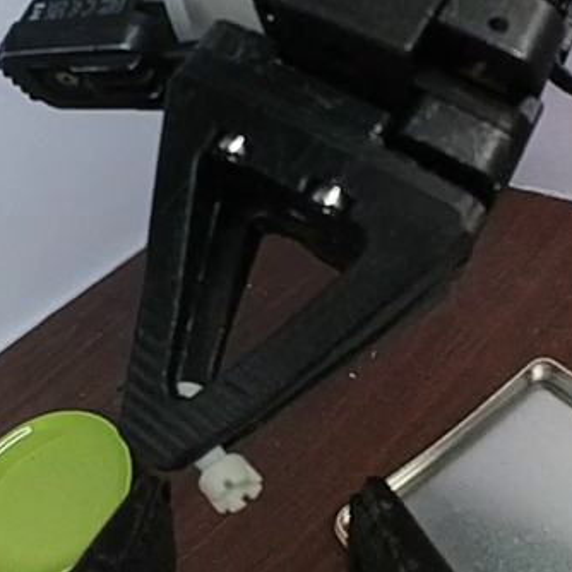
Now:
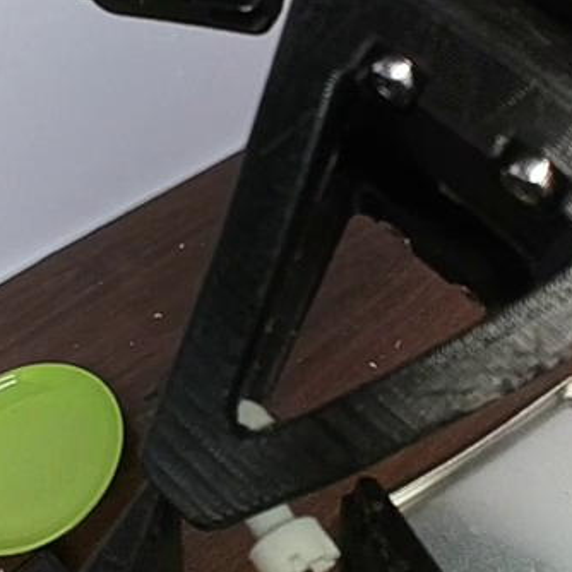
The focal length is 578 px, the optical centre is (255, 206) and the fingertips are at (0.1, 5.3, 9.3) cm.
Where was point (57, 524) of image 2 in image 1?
[79, 549]
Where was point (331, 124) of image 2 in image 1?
[201, 186]
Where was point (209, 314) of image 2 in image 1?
[145, 323]
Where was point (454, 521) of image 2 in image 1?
[441, 502]
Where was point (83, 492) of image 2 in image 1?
[100, 519]
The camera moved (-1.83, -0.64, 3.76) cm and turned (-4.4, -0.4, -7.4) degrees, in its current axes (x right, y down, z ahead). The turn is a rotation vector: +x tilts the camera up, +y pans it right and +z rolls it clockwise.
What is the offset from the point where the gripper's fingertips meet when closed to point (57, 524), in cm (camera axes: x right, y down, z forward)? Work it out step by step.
Same point in image 1: (79, 549)
Lens distortion: too large to triangulate
Depth ≈ 28.2 cm
Right of the camera ≈ -11.3 cm
Down from the camera ≈ 18.1 cm
Offset = (right, down, depth) − fingertips = (-11.3, 18.1, 28.2) − (0.1, 5.3, 9.3) = (-11.4, 12.8, 18.9) cm
If I closed now, would that point be between the fingertips? no
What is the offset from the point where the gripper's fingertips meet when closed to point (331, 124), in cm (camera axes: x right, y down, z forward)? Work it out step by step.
Same point in image 1: (201, 186)
Lens distortion: small
With the camera's turn undone = (201, 186) rotated by (4.4, 0.4, 7.4) degrees = (211, 135)
Disparity in x = 211 − 331 = -120 px
Pixels from centre = 211 − 255 = -44 px
Depth = (focal length × move right − pixels from centre × move ahead) ÷ disparity = (578 × (-1.83) − (-44) × 3.76) ÷ (-120) = (-1057.74 − (-165.44)) ÷ (-120) = -892.3 ÷ (-120) = 7.4 cm
Right of the camera = (x − centre x) × depth ÷ focal length = (331 − 255) × 7.4 ÷ 578 = 1.0 cm
Down from the camera = (y − centre y) × depth ÷ focal length = (124 − 206) × 7.4 ÷ 578 = -1.0 cm
Offset = (right, down, depth) − fingertips = (1.0, -1.0, 7.4) − (0.1, 5.3, 9.3) = (0.9, -6.3, -1.9) cm
If I closed now, would that point be between the fingertips? no
